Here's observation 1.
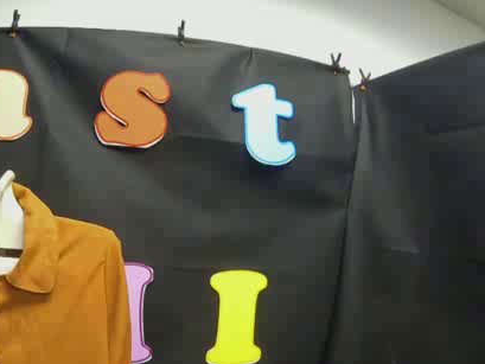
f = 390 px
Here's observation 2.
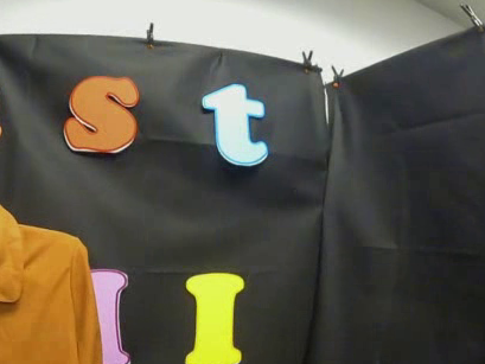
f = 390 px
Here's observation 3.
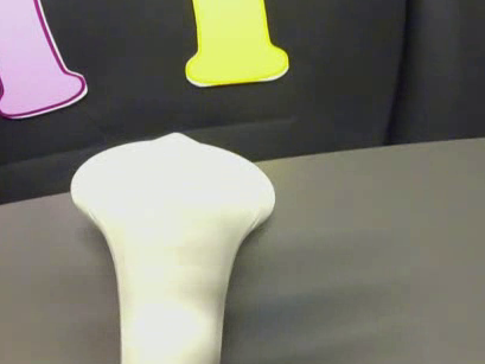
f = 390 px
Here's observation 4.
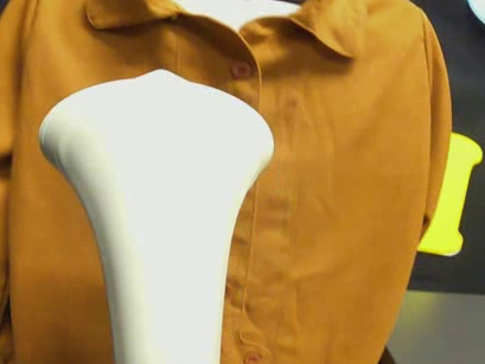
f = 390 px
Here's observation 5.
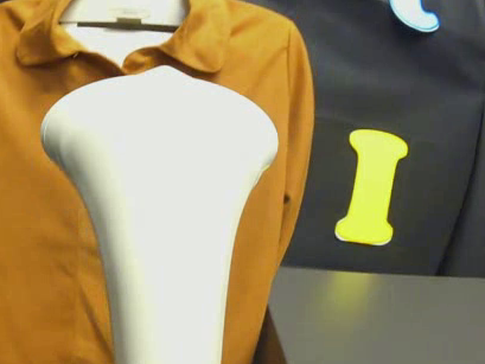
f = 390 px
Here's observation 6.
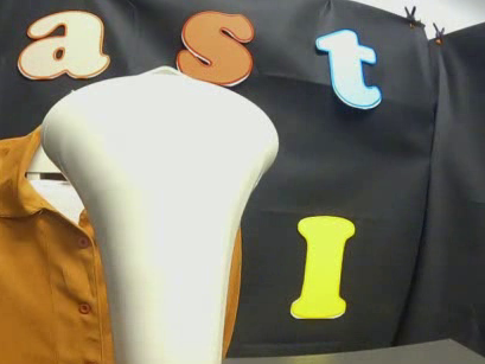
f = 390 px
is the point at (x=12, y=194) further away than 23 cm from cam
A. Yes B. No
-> A
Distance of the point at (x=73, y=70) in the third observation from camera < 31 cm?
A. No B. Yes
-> A
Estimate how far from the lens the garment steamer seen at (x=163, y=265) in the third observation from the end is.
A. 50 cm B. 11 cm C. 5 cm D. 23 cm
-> B
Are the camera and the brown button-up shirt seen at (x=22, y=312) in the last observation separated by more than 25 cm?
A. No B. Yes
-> B
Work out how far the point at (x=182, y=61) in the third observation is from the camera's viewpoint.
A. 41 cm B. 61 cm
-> B
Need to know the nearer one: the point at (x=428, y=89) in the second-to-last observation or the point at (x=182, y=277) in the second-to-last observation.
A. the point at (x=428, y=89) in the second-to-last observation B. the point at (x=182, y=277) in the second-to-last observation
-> B
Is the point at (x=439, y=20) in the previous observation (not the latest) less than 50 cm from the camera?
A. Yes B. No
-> B
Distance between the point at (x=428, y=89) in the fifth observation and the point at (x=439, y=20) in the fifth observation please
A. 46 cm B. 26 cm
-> B
